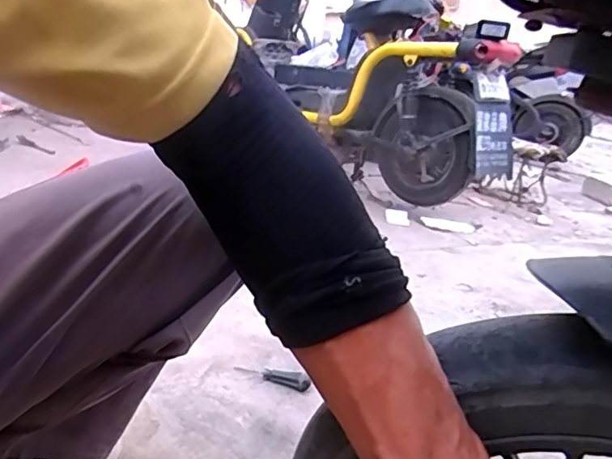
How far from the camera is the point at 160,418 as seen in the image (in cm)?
72.3

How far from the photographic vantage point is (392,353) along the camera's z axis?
0.950ft

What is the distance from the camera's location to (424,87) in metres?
1.91

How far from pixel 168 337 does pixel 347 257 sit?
17.2cm

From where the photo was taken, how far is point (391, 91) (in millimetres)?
1992

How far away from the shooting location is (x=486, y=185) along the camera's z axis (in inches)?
94.32

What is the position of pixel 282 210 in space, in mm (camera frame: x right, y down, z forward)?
(-14, -10, 304)

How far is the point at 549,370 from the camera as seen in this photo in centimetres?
30.8

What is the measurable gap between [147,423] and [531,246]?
1403 millimetres

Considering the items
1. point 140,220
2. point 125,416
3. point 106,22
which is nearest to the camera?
point 106,22

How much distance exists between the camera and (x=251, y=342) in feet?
3.14

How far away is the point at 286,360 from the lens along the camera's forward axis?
2.984 ft

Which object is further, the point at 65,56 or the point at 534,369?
the point at 534,369

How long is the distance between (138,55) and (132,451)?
0.57m

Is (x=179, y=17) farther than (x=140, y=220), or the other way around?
(x=140, y=220)

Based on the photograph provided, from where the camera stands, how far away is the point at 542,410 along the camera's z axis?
1.012ft

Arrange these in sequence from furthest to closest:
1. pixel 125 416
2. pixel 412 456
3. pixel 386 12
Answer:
pixel 386 12 → pixel 125 416 → pixel 412 456

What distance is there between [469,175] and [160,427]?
1.36 m

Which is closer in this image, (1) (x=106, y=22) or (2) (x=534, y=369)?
(1) (x=106, y=22)

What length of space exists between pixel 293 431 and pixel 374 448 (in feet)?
1.66

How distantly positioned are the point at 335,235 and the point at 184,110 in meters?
0.10

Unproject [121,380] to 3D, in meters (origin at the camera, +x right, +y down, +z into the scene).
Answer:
(-0.151, 0.124, 0.416)

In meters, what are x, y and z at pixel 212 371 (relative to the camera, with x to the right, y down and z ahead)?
(-0.153, 0.231, 0.848)
